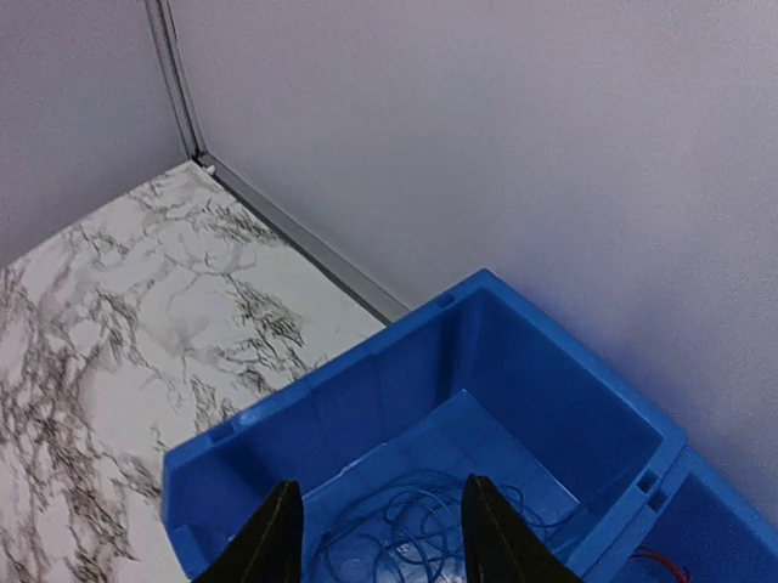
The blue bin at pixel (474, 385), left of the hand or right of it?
Right!
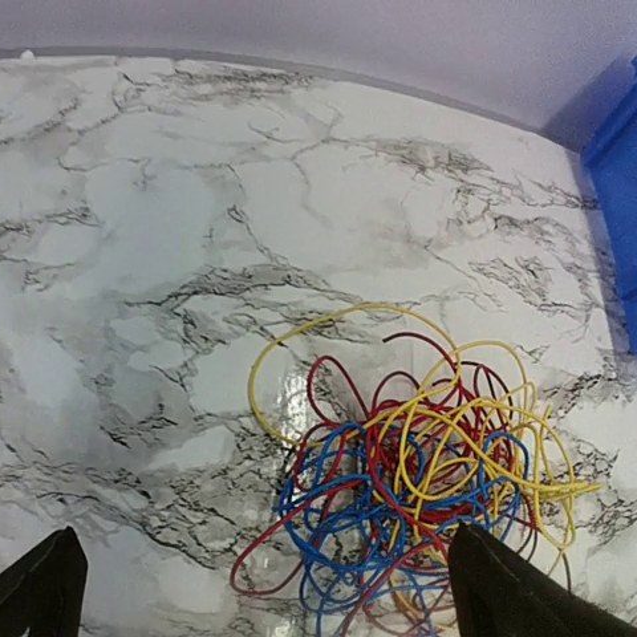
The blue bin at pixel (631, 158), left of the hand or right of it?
Right!
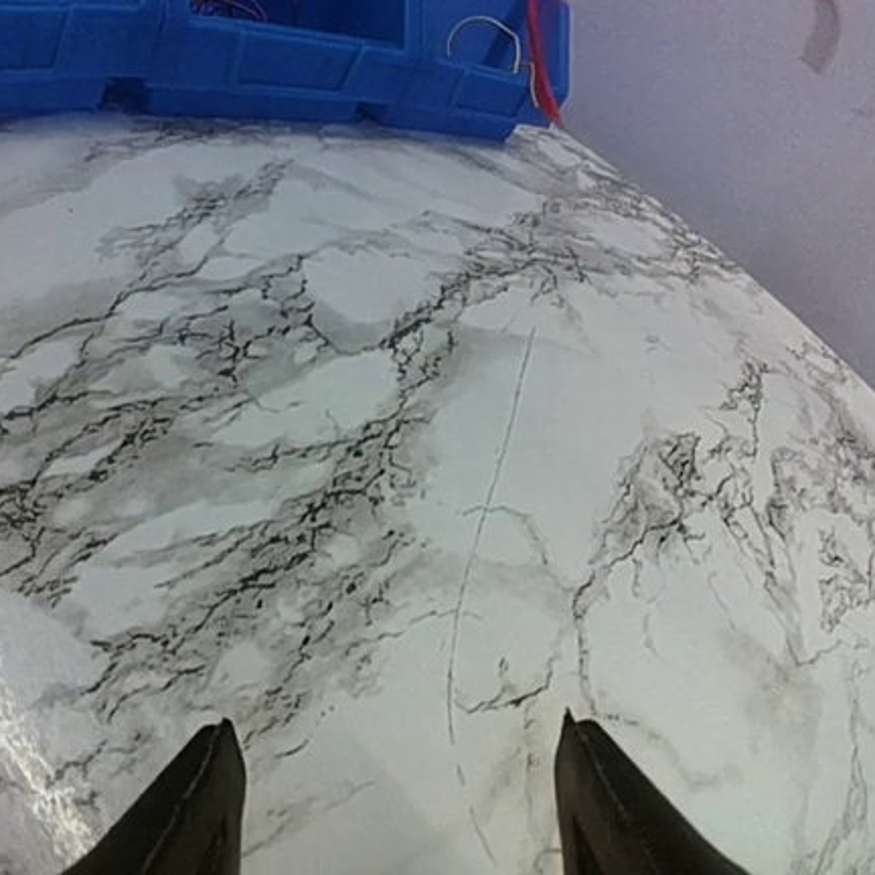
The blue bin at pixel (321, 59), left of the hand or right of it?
Left!
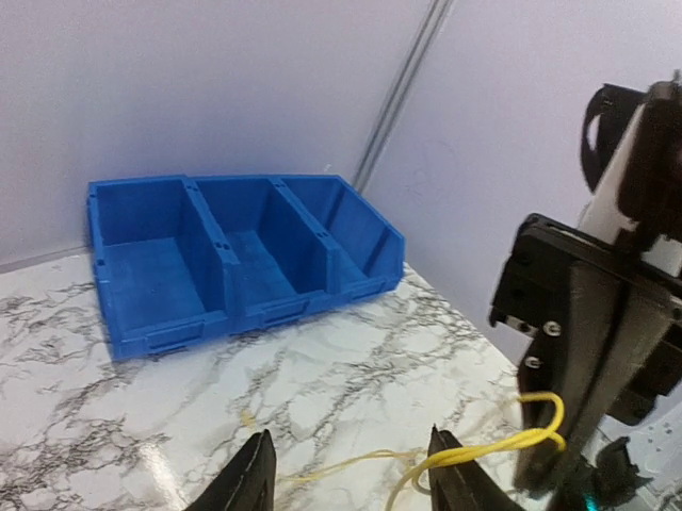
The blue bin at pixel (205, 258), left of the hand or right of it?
Left!
